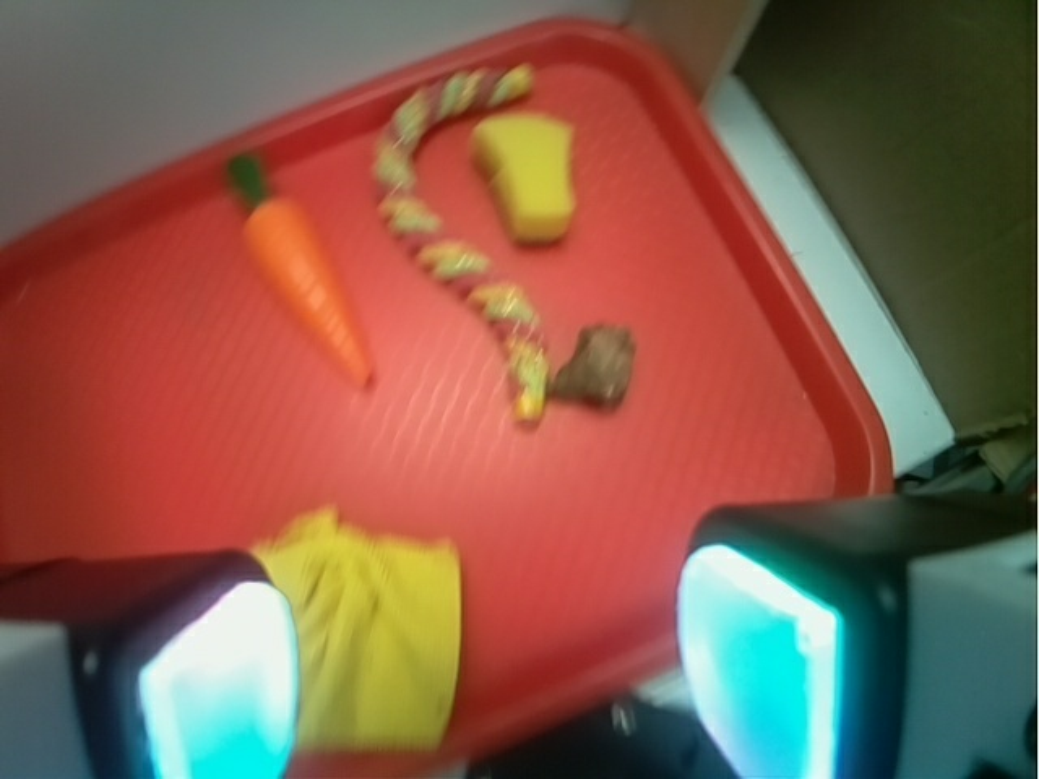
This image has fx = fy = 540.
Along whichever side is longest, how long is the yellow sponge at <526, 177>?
0.06 m
